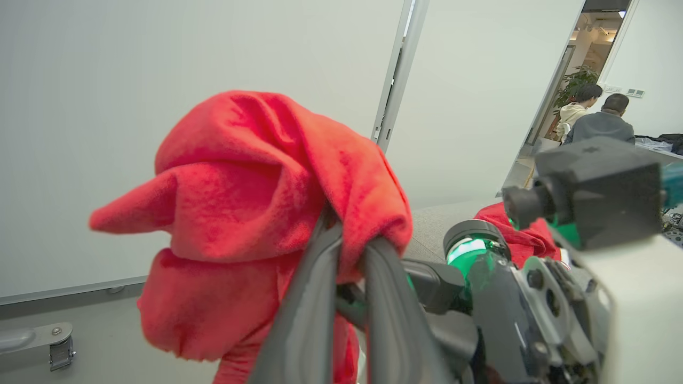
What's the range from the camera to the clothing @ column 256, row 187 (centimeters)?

Approximately 9.4 cm.

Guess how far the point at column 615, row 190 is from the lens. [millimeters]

77 mm from the camera.

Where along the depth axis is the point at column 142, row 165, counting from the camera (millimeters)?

Depth: 512 mm.

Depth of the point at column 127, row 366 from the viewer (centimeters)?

About 49.0 cm.

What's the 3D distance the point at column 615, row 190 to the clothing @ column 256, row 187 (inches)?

Somewhere around 4.6 in.

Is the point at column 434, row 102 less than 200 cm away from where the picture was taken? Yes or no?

Yes.

